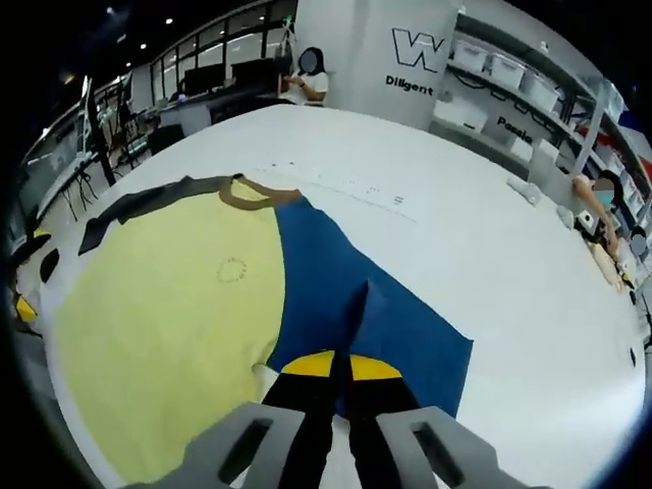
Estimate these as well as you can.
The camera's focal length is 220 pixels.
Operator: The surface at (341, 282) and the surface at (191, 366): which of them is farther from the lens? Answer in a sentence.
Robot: Of the pair the surface at (341, 282) and the surface at (191, 366), the one farther out is the surface at (341, 282).
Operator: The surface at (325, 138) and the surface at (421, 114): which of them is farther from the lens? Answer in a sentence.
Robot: Of the pair the surface at (325, 138) and the surface at (421, 114), the one farther out is the surface at (421, 114).
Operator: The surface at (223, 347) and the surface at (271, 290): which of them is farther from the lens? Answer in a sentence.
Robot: Of the pair the surface at (223, 347) and the surface at (271, 290), the one farther out is the surface at (271, 290).
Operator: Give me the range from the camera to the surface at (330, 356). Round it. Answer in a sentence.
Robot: From the viewpoint of this photo, the surface at (330, 356) is 10 cm away.
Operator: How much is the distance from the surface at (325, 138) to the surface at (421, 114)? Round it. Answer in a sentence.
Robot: distance from the surface at (325, 138) to the surface at (421, 114) is roughly 207 cm
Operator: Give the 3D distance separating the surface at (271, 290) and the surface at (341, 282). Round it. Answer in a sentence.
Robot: The surface at (341, 282) lies at a distance from the surface at (271, 290) of about 7 cm.
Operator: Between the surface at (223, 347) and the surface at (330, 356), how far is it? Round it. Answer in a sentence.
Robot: The surface at (330, 356) and the surface at (223, 347) are 11 cm apart.
